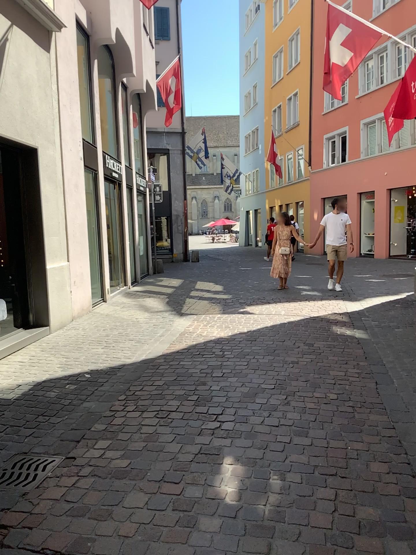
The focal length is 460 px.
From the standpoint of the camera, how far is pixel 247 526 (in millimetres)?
2078

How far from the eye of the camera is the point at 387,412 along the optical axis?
334 centimetres

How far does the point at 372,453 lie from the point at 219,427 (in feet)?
3.20

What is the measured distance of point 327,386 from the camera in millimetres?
3838

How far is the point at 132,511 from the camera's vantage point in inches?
87.0

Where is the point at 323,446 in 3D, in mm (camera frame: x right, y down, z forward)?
(694, 1038, 2814)

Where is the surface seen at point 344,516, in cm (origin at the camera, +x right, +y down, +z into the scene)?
(63, 112, 215)

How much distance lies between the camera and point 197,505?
88.1 inches

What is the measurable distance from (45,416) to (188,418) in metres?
1.07

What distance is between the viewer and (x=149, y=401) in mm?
3623

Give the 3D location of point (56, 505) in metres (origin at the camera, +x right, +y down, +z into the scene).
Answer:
(-0.76, 1.14, 2.31)

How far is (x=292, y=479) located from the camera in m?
2.46

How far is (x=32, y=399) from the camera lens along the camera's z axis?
3.73 m

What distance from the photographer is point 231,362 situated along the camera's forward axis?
14.9 feet

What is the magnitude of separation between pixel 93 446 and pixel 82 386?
3.86ft
